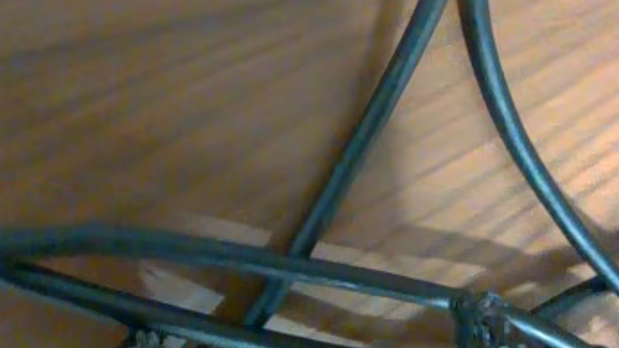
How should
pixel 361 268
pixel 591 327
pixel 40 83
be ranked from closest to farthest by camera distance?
pixel 40 83 → pixel 361 268 → pixel 591 327

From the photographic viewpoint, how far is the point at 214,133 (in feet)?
0.331

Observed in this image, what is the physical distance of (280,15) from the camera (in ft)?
0.334

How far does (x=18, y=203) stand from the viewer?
0.300 ft

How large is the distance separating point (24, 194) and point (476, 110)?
3.41 inches

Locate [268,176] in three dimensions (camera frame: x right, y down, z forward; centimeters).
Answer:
(-0.8, 0.0, 10.6)

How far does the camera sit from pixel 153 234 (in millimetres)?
97

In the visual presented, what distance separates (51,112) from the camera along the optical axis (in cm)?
9.1

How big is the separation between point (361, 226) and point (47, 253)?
0.057 meters

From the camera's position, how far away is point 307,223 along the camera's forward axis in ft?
0.350

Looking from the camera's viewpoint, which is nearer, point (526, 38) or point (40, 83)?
point (40, 83)

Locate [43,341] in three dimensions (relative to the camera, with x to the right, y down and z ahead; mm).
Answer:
(-44, 28, 96)

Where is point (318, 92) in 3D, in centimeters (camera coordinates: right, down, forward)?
(0.2, -1.5, 10.7)

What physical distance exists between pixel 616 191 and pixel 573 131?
2.1 cm

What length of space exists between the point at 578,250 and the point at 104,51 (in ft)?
0.342

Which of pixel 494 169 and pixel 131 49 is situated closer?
pixel 131 49

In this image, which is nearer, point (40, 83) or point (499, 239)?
point (40, 83)

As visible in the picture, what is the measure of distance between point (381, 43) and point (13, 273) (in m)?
0.075

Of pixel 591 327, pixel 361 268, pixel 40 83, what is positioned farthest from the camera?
pixel 591 327

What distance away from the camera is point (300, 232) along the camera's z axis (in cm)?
10.7

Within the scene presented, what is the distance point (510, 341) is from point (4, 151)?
0.080m

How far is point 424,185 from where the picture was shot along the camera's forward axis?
0.119 m

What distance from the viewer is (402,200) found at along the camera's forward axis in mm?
117
